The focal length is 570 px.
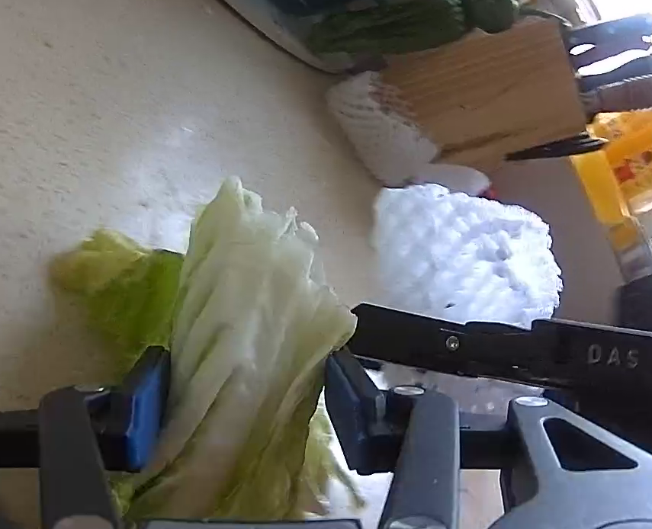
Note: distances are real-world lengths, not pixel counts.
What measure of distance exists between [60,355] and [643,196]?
0.65m

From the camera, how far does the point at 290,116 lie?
1.242 feet

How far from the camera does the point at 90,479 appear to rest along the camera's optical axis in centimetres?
6.9

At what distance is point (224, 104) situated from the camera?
0.31 m

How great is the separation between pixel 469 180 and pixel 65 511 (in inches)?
16.49

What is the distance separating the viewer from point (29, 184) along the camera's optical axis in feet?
0.58

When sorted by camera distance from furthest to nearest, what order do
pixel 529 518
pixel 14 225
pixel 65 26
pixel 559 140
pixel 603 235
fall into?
1. pixel 603 235
2. pixel 559 140
3. pixel 65 26
4. pixel 14 225
5. pixel 529 518

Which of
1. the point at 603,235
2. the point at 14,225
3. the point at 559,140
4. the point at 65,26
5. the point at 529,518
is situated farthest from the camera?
the point at 603,235

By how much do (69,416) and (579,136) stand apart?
0.48 meters

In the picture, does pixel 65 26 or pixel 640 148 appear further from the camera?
pixel 640 148

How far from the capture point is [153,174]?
23.6 centimetres

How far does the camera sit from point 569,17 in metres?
0.52

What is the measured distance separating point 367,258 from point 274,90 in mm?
131

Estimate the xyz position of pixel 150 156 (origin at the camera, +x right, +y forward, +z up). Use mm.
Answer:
(-77, 239, 47)

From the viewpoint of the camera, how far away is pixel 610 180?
0.59 metres

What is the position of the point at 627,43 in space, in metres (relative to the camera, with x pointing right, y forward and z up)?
(0.287, 0.445, 0.194)

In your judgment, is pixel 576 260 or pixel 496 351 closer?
pixel 496 351

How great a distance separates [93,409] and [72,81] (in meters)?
0.17

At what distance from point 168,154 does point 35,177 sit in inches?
3.17

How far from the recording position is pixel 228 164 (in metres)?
0.29

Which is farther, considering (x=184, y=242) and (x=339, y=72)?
(x=339, y=72)

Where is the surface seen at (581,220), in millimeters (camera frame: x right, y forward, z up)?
(294, 606, 45)

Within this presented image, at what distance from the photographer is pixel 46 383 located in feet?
0.50
